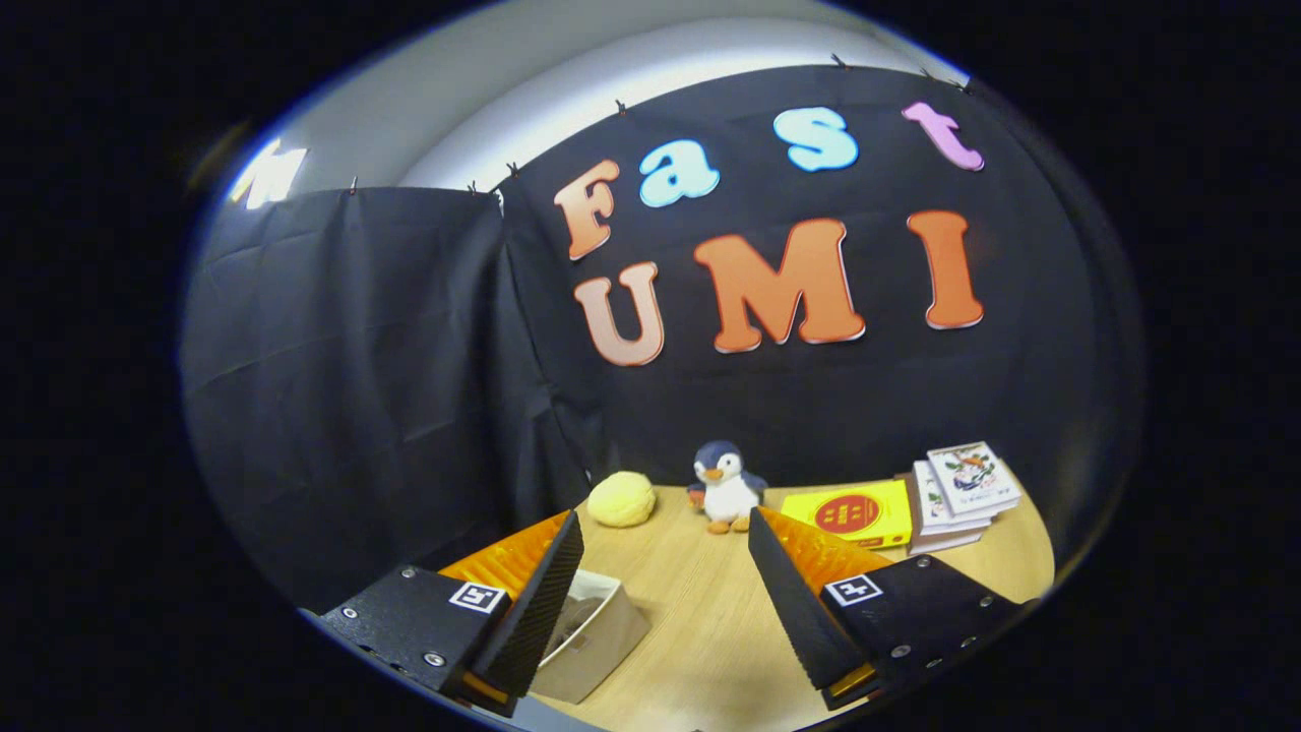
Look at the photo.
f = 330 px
1. Is the yellow bun-shaped plush located at 621,501 small enough across to fit a 20 cm opening? Yes or no?
yes
